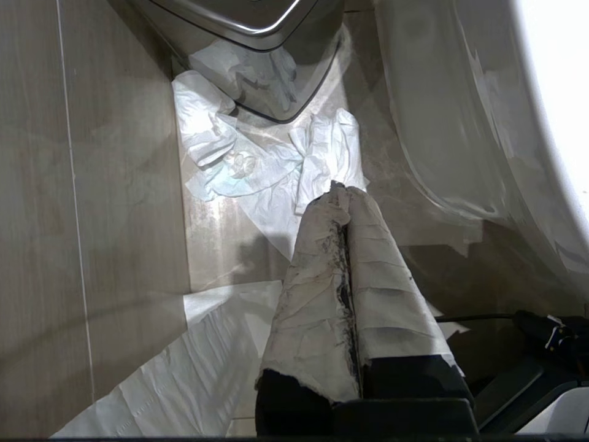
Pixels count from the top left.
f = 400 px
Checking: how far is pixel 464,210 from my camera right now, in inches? 23.6 in
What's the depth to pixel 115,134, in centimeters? 42.6 cm
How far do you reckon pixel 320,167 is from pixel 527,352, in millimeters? 359 mm
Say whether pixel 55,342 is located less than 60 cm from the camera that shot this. yes
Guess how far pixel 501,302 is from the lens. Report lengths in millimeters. 581 mm
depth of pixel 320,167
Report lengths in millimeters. 597 mm
